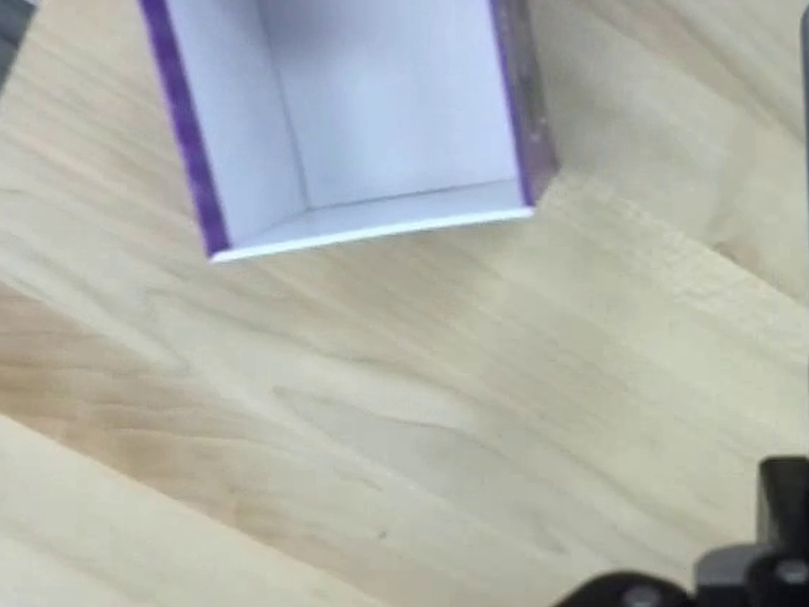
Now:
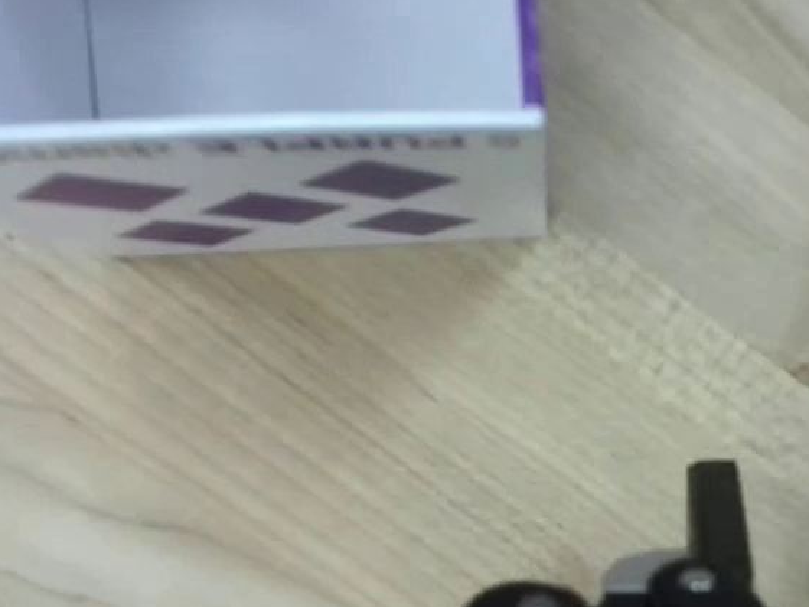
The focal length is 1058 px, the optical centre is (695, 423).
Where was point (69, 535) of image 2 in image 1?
[317, 368]
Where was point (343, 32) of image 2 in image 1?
[422, 66]
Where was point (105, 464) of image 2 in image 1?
[329, 329]
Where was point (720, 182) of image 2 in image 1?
[660, 134]
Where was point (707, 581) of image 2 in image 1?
on the gripper
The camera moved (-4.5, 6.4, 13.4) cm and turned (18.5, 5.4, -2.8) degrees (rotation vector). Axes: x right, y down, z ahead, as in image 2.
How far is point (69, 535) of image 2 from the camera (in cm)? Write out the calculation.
In image 1: (317, 368)
Lens distortion: small
Without the rotation = (317, 368) rotated by (-18.5, -5.4, 2.8) degrees = (179, 699)
Disparity in y = 699 − 535 = 164 px
Pixels from centre = 699 − 423 = 276 px
Depth = (focal length × move down − pixels from centre × move ahead) ÷ disparity = (1058 × 6.4 − 276 × 13.4) ÷ 164 = (6771.2 − 3698.4) ÷ 164 = 3072.8 ÷ 164 = 18.7 cm
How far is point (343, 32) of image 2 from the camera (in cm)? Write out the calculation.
In image 1: (422, 66)
Lens distortion: small
Without the rotation = (422, 66) rotated by (-18.5, -5.4, 2.8) degrees = (340, 401)
Disparity in y = 401 − 32 = 369 px
Pixels from centre = 401 − 423 = -22 px
Depth = (focal length × move down − pixels from centre × move ahead) ÷ disparity = (1058 × 6.4 − (-22) × 13.4) ÷ 369 = (6771.2 − (-294.8)) ÷ 369 = 7066 ÷ 369 = 19.1 cm
